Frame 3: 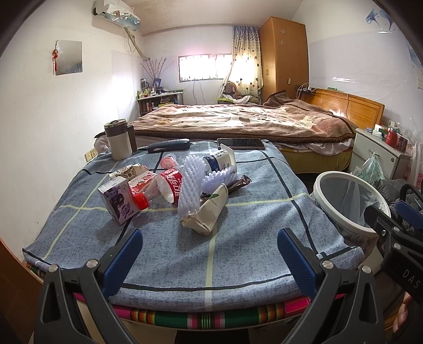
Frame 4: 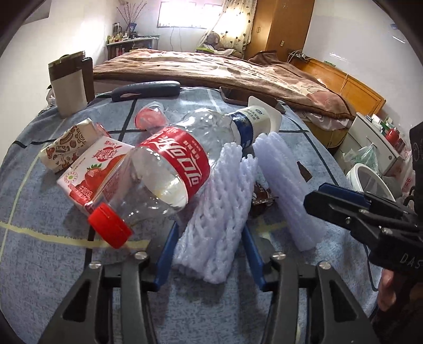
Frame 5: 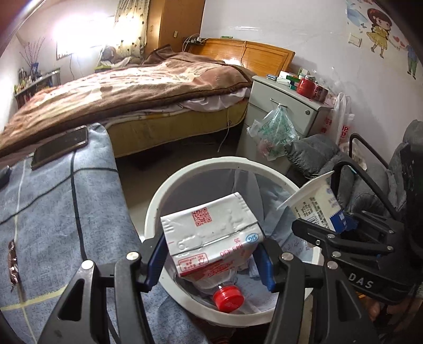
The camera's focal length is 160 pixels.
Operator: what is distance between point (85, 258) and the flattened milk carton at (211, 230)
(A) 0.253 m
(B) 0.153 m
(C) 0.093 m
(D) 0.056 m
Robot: (B) 0.153 m
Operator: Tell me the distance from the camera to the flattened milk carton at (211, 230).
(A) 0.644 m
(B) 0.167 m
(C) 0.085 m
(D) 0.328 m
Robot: (C) 0.085 m
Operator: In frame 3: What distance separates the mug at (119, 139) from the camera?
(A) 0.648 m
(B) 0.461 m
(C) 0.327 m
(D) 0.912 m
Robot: (B) 0.461 m
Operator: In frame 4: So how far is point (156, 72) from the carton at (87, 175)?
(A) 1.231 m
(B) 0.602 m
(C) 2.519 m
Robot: (B) 0.602 m
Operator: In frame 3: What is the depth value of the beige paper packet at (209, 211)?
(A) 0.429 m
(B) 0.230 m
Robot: (B) 0.230 m
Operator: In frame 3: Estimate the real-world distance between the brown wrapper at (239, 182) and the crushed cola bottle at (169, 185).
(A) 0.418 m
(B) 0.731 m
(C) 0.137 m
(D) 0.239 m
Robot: (C) 0.137 m
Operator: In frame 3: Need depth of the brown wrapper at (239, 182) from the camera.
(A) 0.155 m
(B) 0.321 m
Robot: (B) 0.321 m
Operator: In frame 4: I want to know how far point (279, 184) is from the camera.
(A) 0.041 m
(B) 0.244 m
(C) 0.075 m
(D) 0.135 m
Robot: (D) 0.135 m
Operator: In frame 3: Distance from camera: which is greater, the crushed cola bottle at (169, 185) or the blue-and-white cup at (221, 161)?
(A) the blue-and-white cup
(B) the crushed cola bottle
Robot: (A) the blue-and-white cup
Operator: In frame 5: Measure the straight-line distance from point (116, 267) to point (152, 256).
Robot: 0.021 m
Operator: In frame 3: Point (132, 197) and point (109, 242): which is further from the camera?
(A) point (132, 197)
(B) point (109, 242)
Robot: (A) point (132, 197)
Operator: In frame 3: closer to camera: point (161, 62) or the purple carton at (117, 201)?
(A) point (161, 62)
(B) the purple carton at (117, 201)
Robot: (B) the purple carton at (117, 201)
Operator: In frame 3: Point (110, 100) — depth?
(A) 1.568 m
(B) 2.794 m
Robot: (A) 1.568 m
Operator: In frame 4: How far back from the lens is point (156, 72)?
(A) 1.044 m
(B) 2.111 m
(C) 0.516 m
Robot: (C) 0.516 m
